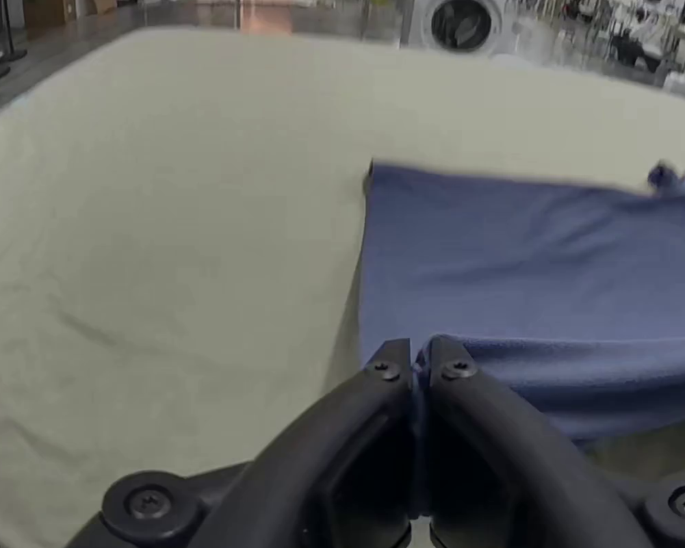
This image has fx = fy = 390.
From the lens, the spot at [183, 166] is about 18.4 inches away.
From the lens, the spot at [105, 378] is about 10.7 inches away.
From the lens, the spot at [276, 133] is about 21.2 inches away.
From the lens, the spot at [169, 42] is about 33.8 inches away.
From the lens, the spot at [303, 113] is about 23.2 inches away.
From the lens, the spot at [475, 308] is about 13.3 inches away.
